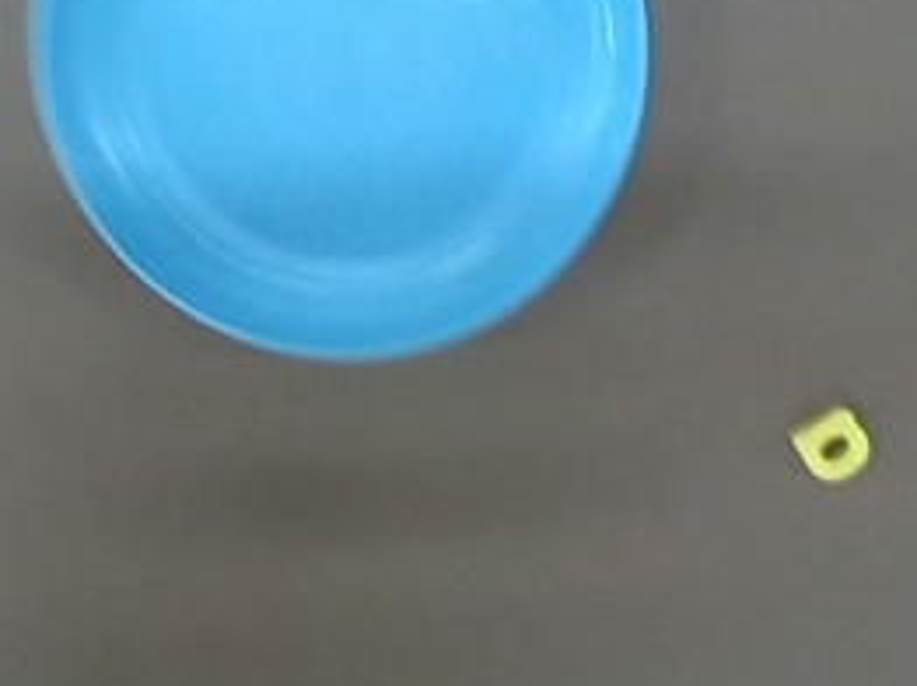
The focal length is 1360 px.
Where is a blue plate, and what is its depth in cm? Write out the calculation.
Pixel: (337, 40)
Opposite edges: (29, 43), (649, 43)
Apparent span = 649 - 29 = 620 px
Physical span ~ 19.8 cm
Depth = focal length * physical span / apparent span = 1360 * 19.8 / 620 = 43.4 cm
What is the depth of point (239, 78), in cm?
45.5
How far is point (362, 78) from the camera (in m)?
0.456
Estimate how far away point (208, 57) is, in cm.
45.3
